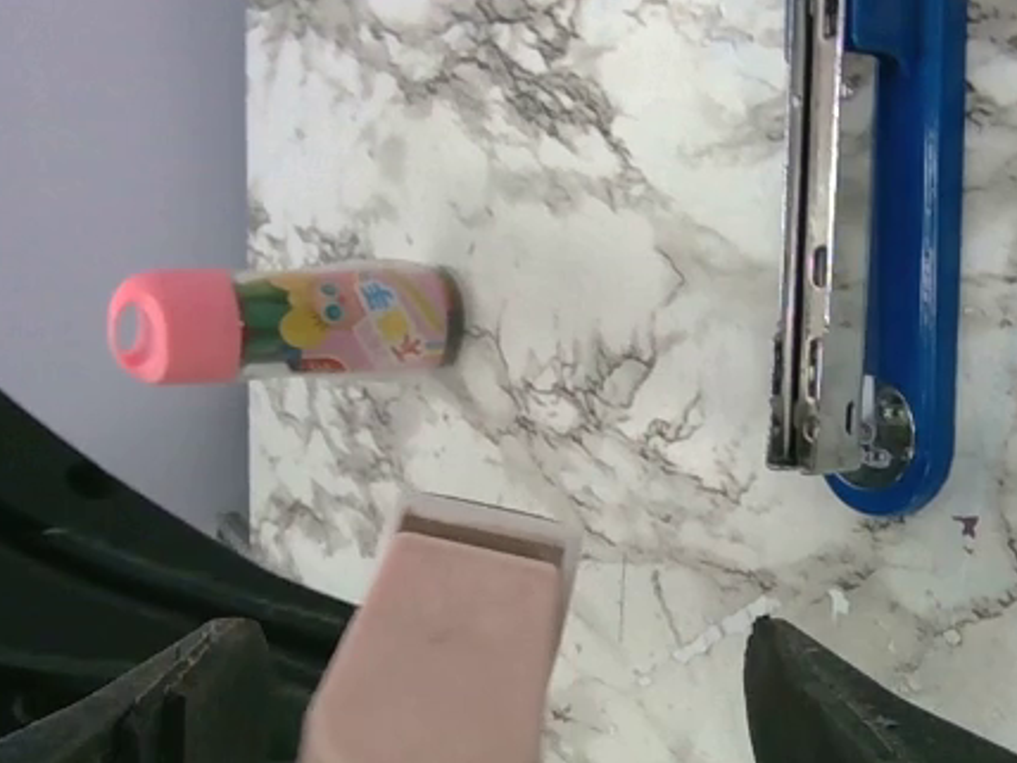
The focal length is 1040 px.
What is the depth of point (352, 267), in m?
0.410
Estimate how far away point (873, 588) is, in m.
0.270
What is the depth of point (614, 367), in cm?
34.8
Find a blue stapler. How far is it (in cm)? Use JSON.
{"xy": [858, 431], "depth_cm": 24.0}
